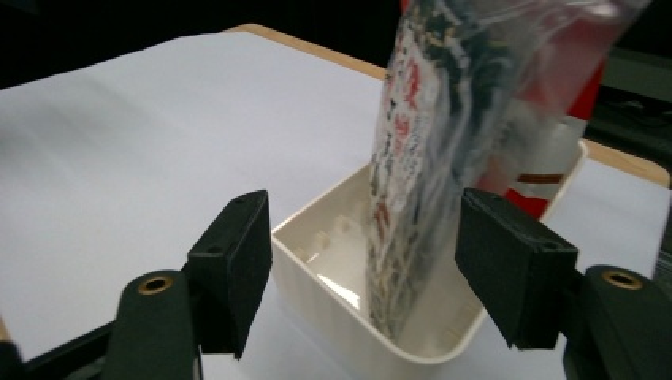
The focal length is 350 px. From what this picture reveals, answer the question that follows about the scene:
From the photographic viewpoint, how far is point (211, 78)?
0.537m

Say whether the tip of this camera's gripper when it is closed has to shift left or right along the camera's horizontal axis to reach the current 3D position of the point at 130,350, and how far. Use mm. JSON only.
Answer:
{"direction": "left", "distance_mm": 39}

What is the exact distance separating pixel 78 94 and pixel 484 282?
608 millimetres

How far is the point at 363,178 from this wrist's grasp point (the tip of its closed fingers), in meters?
0.197

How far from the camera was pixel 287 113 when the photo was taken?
46.5 centimetres

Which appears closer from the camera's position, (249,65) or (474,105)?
(474,105)

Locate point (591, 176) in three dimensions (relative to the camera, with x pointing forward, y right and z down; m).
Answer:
(0.380, 0.285, -0.015)

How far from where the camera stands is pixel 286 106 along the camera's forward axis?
0.477 m

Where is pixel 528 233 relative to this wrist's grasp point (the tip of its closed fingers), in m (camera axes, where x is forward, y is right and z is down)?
(-0.039, 0.032, 0.003)

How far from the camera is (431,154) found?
14.9 centimetres

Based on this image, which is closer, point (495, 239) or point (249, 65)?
point (495, 239)

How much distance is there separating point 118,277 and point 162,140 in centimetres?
19.5

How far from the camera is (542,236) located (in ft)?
0.235

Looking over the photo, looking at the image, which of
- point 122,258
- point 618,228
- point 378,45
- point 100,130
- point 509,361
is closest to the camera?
point 509,361

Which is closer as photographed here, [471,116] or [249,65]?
[471,116]

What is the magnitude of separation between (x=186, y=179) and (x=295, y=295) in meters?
0.210

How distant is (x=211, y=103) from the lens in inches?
18.99

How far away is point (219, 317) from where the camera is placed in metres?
0.070

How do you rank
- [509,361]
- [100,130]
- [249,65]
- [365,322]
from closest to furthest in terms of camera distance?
[365,322] → [509,361] → [100,130] → [249,65]

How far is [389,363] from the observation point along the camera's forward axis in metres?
0.180

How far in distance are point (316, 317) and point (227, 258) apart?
0.553ft

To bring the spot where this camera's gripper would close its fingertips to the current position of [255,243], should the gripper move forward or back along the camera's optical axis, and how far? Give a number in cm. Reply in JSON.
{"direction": "back", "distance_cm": 2.8}

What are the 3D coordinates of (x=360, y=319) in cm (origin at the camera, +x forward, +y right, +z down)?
(17.7, 1.3, 6.7)

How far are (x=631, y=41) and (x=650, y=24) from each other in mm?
157

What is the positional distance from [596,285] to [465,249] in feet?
0.115

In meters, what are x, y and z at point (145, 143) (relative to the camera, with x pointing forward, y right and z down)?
(0.414, -0.230, -0.056)

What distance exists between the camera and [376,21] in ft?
5.163
